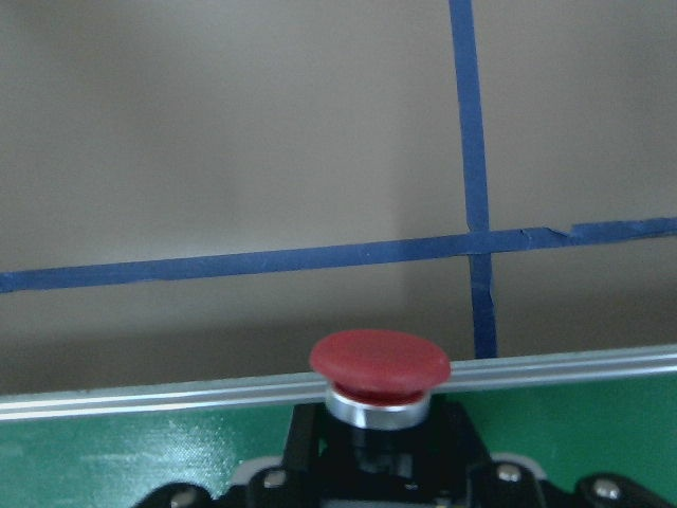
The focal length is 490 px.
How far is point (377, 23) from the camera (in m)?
0.226
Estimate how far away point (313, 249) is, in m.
0.231
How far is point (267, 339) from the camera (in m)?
0.234
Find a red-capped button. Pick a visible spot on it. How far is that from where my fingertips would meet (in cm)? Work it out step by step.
Where the fingertips would meet: at (376, 431), depth ≈ 16.0 cm
Red-capped button: at (379, 367), depth ≈ 13.5 cm
Forward = object depth - fingertip depth = 13.5 - 16.0 = -2.5 cm
Right of the fingertips ≈ -0.1 cm
Down from the fingertips ≈ -2.6 cm
Distance = √(forward² + right² + down²) = √((-2.5)² + (-0.1)² + (-2.6)²) = 3.6 cm
